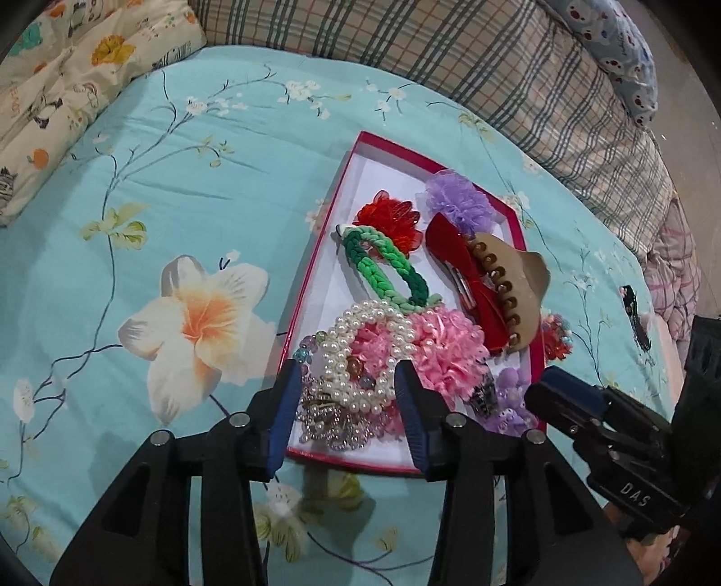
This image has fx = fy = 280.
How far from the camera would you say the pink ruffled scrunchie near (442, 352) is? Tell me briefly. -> Estimated at 15.4 centimetres.
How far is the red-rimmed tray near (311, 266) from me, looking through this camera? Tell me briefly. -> Around 16.3 centimetres.
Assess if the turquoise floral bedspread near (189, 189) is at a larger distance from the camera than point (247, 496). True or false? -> true
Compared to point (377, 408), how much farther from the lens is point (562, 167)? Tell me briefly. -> Close to 26.0 centimetres.
